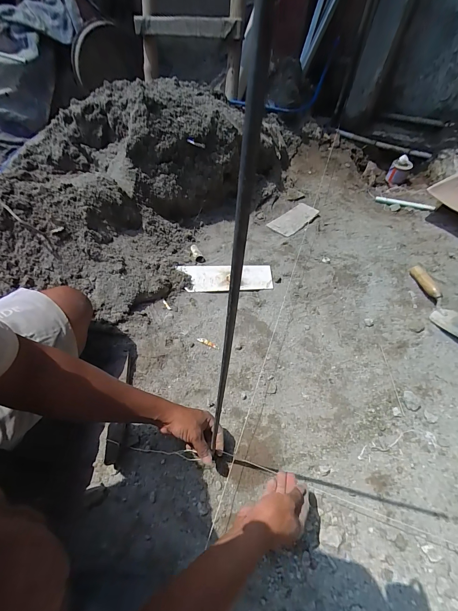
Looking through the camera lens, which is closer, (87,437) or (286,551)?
(286,551)

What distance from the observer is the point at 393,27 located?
1386mm

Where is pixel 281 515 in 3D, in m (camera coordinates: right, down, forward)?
(0.073, 0.294, 0.395)

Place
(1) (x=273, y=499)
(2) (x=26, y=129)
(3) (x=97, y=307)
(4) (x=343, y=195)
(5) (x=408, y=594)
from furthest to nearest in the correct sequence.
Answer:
(2) (x=26, y=129), (4) (x=343, y=195), (3) (x=97, y=307), (5) (x=408, y=594), (1) (x=273, y=499)

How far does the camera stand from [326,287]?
91.5cm

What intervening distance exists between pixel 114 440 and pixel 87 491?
0.093 m

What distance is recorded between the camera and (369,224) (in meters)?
1.170

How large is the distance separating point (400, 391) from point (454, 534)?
27.2 cm

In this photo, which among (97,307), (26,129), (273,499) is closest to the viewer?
(273,499)

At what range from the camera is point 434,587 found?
0.472 metres

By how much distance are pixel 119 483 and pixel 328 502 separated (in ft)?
1.309

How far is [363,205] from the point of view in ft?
4.256

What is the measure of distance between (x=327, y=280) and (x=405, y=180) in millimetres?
1132

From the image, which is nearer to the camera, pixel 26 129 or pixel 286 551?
pixel 286 551

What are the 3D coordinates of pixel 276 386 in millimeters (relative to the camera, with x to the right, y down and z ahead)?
(116, 198, 687)

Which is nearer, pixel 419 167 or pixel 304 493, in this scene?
pixel 304 493

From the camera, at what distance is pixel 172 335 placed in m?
0.745

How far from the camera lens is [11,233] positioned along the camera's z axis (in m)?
0.675

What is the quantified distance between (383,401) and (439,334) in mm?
294

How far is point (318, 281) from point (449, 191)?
2.547 feet

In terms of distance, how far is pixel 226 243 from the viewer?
1035 millimetres

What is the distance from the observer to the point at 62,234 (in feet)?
2.291

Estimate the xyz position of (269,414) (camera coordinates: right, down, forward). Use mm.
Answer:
(92, 247, 639)
